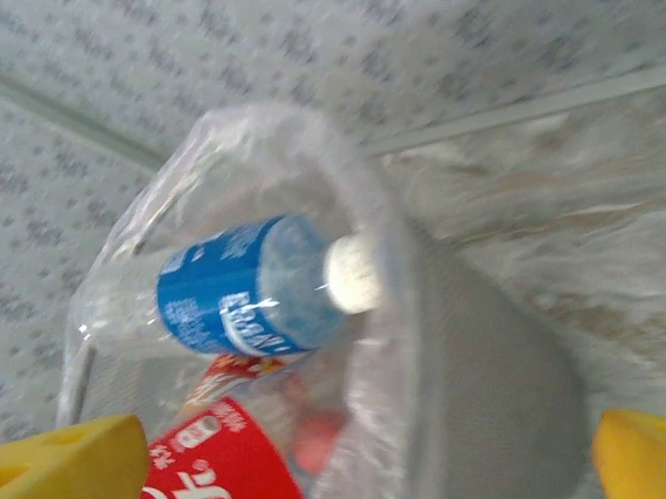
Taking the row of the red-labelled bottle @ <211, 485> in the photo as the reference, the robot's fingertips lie above it.
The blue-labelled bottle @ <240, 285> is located 10.3 cm from the end effector's fingertips.
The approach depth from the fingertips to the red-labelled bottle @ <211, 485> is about 3.4 cm.
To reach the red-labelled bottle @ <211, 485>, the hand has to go left.
